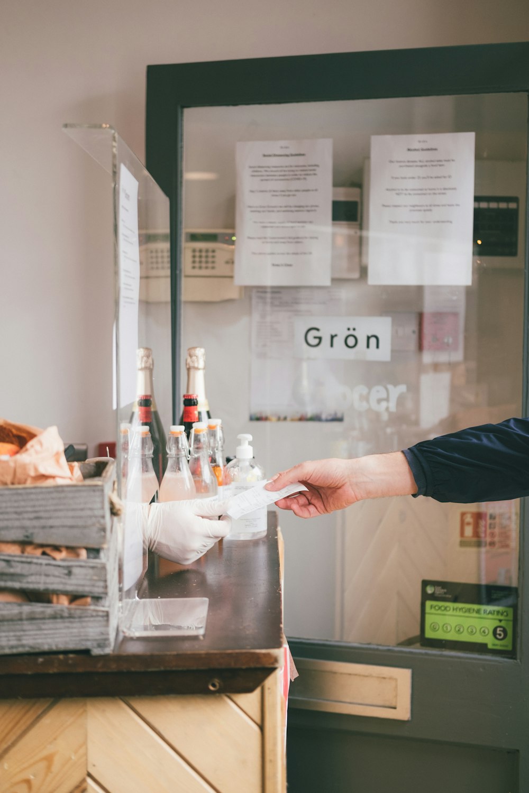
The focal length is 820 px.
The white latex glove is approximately 0.09 m in width.
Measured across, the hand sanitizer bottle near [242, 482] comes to 0.06 m.
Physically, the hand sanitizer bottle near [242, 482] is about 0.17 m in length.
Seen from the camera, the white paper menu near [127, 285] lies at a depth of 1.04 m.
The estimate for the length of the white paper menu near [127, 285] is 0.31 m.
